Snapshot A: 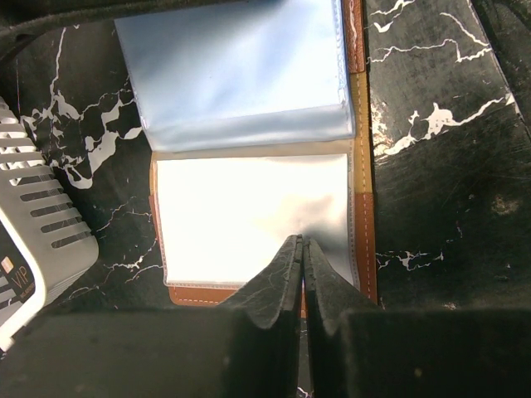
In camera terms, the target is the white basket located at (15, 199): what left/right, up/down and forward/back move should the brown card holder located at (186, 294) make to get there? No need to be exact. 8 cm left, then 5 cm up, then 1 cm back.
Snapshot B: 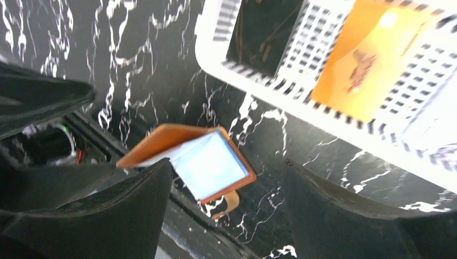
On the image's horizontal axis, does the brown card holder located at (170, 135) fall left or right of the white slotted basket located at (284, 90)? Left.
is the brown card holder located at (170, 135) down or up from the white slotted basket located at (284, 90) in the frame Down.
